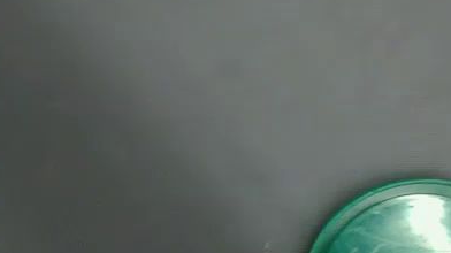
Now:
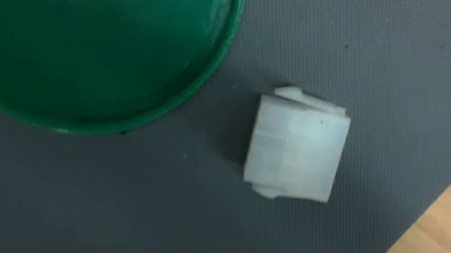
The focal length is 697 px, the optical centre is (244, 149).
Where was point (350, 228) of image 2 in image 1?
out of view
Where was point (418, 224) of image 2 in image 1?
out of view
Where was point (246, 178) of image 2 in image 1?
out of view
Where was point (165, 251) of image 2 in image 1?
out of view
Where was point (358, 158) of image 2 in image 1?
out of view
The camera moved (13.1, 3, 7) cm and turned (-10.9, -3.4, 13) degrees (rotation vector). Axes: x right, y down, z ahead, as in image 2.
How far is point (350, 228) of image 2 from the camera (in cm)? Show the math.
Match in image 1: out of view, so can't triangulate
Depth ≈ 20.7 cm
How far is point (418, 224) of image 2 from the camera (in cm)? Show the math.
Match in image 1: out of view, so can't triangulate
Depth ≈ 20.7 cm
